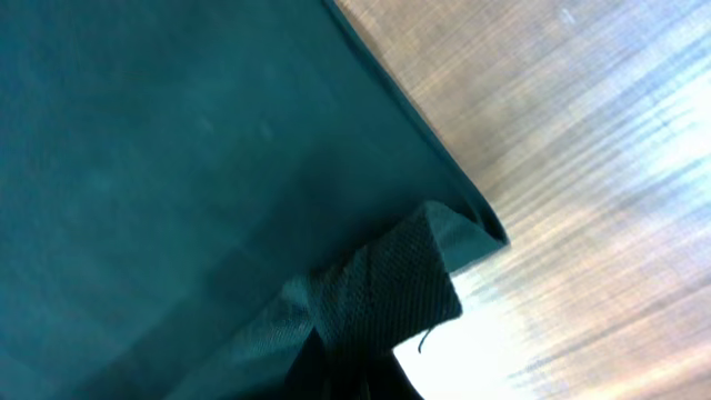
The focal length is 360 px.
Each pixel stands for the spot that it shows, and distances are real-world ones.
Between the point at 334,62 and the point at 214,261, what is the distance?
108 mm

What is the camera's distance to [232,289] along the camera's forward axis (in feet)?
0.58

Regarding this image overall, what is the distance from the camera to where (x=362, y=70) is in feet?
0.46

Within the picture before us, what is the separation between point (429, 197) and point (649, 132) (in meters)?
0.08

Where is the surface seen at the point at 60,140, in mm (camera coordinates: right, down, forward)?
(-143, -29, 175)

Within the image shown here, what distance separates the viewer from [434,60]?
13.2cm

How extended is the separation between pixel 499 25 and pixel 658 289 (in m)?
0.12

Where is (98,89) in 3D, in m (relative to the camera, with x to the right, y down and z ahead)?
(-0.118, -0.051, 0.166)

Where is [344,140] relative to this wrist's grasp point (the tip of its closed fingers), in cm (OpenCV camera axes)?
(-0.3, -5.9, 5.2)

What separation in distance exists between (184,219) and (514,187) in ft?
0.48

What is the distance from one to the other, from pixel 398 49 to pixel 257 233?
9.9 cm

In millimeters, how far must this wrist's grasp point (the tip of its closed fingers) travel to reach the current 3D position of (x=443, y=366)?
100

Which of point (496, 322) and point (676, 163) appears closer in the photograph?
point (676, 163)

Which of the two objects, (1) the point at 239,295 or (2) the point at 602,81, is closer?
(2) the point at 602,81

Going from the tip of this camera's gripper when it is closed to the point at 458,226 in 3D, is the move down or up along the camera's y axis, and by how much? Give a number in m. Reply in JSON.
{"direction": "up", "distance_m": 0.024}

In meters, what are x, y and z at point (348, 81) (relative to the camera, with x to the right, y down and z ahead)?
(-0.002, -0.046, 0.141)

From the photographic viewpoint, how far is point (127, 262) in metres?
0.18

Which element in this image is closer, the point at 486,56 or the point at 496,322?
the point at 486,56

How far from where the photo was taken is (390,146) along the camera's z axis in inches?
5.69

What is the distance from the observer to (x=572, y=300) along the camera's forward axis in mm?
148

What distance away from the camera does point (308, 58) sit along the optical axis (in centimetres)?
14.2

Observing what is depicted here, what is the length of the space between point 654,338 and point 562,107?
104mm

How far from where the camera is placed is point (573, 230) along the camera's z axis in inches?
5.49

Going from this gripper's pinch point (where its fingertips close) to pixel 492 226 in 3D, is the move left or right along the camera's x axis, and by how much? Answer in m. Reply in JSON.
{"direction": "right", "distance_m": 0.057}

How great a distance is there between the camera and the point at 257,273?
171mm
